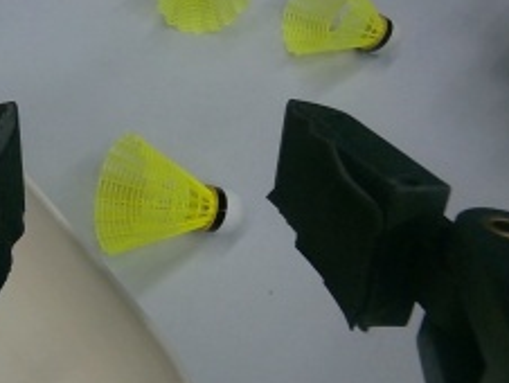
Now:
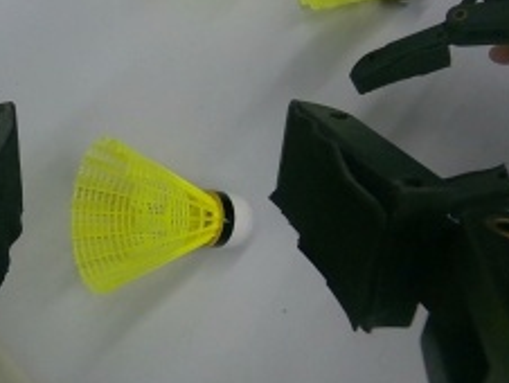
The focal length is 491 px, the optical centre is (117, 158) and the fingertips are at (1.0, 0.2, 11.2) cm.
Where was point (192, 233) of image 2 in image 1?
[190, 217]
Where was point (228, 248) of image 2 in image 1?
[221, 234]
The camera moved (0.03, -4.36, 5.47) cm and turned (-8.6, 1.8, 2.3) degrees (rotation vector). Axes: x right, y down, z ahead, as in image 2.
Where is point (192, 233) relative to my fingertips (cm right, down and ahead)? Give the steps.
In image 1: (190, 217)
Lens distortion: small
Corrected for the turn = (190, 217) rotated by (8.6, -1.8, -2.3) degrees = (175, 140)
Disparity in y = 140 - 233 = -93 px
Pixels from centre = 140 - 158 = -18 px
Depth = (focal length · move down - pixels from centre · move ahead) / disparity = (491 · (-4.36) - (-18) · 5.47) / (-93) = (-2140.76 - (-98.46)) / (-93) = -2042.3 / (-93) = 22.0 cm
Right of the camera = (x - centre x) · depth / focal length = (192 - 117) · 22.0 / 491 = 3.4 cm
Down from the camera = (y - centre y) · depth / focal length = (233 - 158) · 22.0 / 491 = 3.4 cm
Offset = (right, down, depth) - fingertips = (3.4, 3.4, 22.0) - (1.0, 0.2, 11.2) = (2.4, 3.2, 10.8) cm
Between the fingers? no
